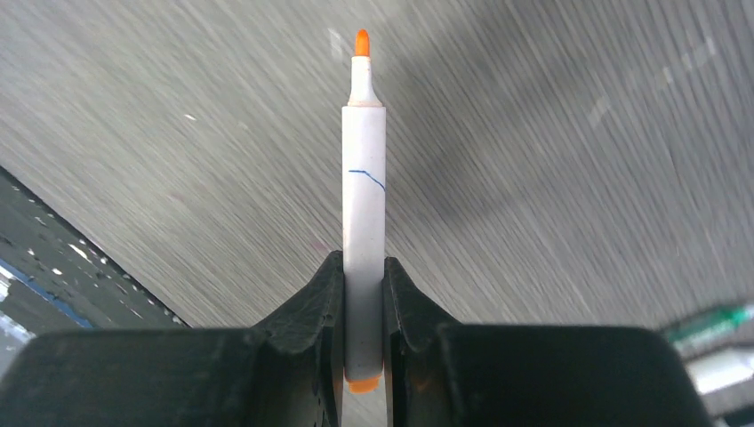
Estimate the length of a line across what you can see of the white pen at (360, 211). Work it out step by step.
Actual size ≈ 1.2 cm
Endpoints: (342, 211), (384, 211)
Apparent size = 384 − 342 = 42 px
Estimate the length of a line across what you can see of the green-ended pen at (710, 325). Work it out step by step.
Actual size ≈ 1.2 cm
Endpoints: (705, 312), (715, 339)
Apparent size = √((715 − 705)² + (339 − 312)²) = 29 px
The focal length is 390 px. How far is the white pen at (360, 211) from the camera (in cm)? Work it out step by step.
Depth = focal length × actual size / apparent size = 390 × 1.2 / 42 = 11.1 cm
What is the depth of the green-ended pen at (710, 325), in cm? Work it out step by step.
Depth = focal length × actual size / apparent size = 390 × 1.2 / 29 = 16.1 cm
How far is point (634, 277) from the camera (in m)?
0.165
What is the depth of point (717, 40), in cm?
11.7
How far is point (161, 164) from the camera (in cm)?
17.5
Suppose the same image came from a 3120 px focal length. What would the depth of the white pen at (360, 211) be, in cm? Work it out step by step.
Depth = focal length × actual size / apparent size = 3120 × 1.2 / 42 = 89.1 cm
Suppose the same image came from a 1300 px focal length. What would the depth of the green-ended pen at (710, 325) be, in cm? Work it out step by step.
Depth = focal length × actual size / apparent size = 1300 × 1.2 / 29 = 53.8 cm
